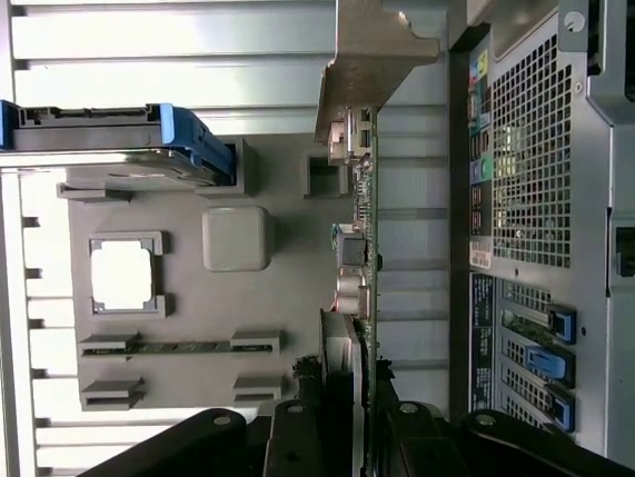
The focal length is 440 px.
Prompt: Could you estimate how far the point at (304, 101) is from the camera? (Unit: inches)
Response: 13.2

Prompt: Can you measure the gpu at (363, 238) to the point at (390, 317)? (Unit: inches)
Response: 8.1

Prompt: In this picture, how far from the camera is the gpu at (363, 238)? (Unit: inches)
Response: 5.8

